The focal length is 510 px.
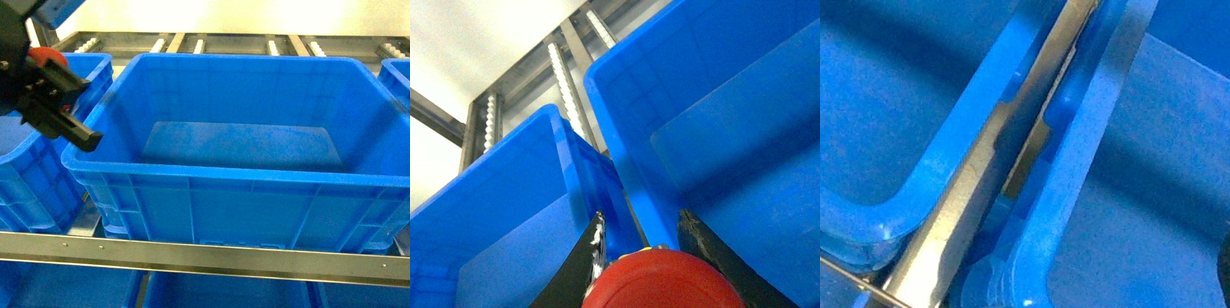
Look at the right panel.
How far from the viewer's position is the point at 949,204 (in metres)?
0.338

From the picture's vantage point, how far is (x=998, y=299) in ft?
0.699

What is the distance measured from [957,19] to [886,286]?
22.4 cm

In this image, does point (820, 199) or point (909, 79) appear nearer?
point (820, 199)

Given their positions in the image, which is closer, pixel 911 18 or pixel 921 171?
pixel 921 171

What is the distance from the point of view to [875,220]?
0.609 feet

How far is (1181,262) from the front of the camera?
0.425 meters

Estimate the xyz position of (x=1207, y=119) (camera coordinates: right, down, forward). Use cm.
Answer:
(16.4, -3.2, 47.5)

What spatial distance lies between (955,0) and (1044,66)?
0.098 m

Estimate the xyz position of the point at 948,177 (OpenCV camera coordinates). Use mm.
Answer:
(-31, 9, 198)

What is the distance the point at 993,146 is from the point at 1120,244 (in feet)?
0.443

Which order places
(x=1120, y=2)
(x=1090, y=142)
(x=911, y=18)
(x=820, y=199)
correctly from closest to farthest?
(x=820, y=199) < (x=1090, y=142) < (x=1120, y=2) < (x=911, y=18)

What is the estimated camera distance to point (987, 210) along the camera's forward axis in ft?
1.134

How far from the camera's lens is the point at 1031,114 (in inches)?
15.07

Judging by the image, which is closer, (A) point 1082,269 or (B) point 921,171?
(B) point 921,171

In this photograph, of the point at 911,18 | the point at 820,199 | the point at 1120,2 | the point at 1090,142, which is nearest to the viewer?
the point at 820,199

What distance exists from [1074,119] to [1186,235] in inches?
9.62

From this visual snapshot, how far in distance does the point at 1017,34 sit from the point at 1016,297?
0.118m

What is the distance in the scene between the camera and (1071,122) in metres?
0.234

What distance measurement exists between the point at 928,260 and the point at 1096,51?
168 millimetres

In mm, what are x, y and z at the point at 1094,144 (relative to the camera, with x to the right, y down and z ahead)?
(30, -4, 230)

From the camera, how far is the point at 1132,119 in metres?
0.450

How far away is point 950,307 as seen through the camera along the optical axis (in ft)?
1.041
